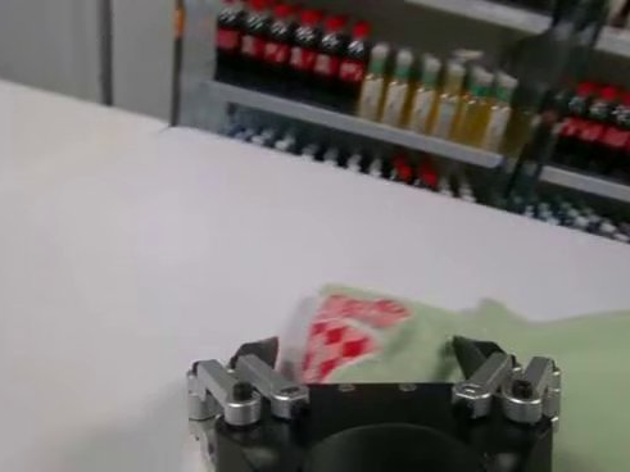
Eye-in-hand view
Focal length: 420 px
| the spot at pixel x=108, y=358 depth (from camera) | 235mm |
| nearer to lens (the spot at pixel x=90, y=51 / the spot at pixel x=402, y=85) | the spot at pixel x=402, y=85 |
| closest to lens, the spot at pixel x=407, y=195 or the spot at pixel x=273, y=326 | the spot at pixel x=273, y=326 |
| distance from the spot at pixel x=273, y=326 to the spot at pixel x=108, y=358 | 95mm |
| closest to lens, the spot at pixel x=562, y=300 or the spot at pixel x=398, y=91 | the spot at pixel x=562, y=300 |
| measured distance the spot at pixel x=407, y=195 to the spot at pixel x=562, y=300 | 208mm |
